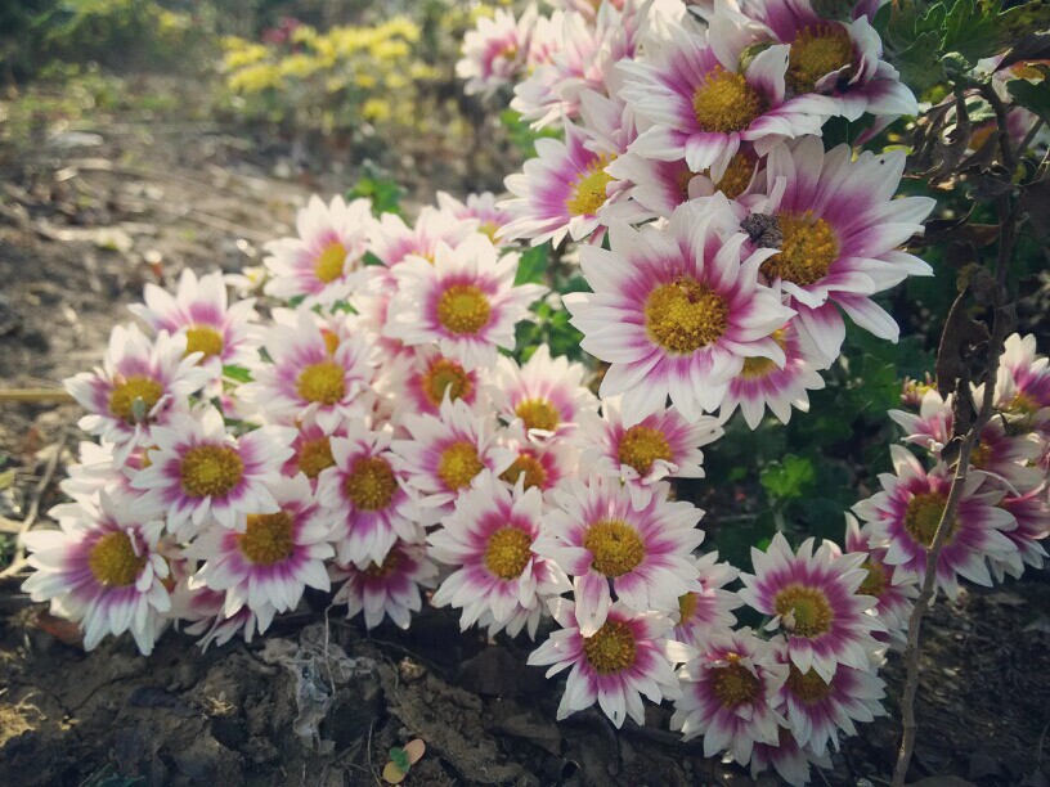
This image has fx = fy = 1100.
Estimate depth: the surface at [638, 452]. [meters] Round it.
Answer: 0.29 m.
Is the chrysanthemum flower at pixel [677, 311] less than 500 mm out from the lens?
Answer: Yes.
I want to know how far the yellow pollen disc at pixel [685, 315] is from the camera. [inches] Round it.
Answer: 10 in.
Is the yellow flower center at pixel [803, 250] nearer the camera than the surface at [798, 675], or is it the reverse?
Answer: The yellow flower center at pixel [803, 250].
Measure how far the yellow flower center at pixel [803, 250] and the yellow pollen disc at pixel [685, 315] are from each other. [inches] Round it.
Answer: 1 in.
